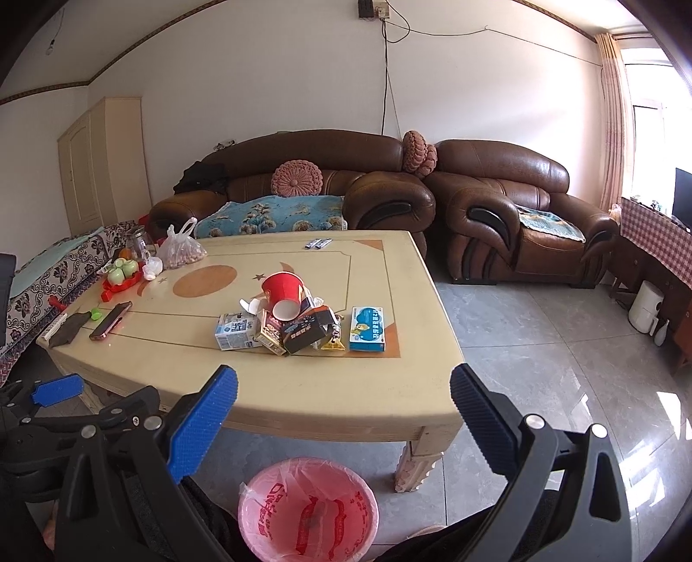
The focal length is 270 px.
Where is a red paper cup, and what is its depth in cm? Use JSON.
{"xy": [282, 287], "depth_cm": 48.8}
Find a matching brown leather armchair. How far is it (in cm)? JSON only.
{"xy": [493, 190], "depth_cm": 126.8}
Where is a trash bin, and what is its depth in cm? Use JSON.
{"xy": [303, 510], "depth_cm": 52.5}
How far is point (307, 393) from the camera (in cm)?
38.0
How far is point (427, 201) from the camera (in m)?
1.27
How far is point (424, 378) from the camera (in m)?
0.39
